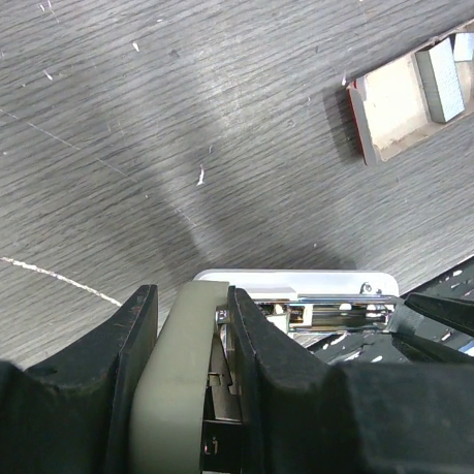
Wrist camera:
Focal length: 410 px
Question: How far is the red-and-white box at (387, 97) from the end effector fingertips (meters)? Answer in a sentence.
Answer: The straight-line distance between the gripper tips and the red-and-white box at (387, 97) is 0.137 m.

